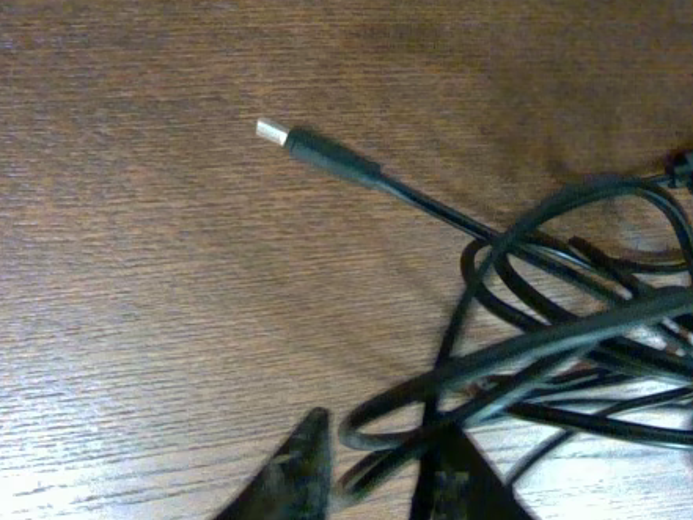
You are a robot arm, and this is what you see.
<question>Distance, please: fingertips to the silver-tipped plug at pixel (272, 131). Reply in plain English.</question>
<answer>Measured from the fingertips, the silver-tipped plug at pixel (272, 131) is 8.8 centimetres away.</answer>
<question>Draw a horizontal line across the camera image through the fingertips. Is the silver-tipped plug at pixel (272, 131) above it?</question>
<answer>Yes.</answer>
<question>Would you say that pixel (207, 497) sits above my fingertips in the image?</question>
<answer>No.</answer>
